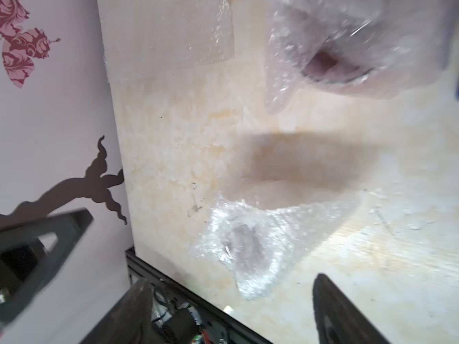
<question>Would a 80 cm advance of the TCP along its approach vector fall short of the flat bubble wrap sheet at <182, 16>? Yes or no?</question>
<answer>No.</answer>
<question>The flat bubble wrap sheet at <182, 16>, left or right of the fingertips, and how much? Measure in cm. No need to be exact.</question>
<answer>Left by 9 cm.</answer>
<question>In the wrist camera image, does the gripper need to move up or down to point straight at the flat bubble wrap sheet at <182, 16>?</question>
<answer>Up.</answer>
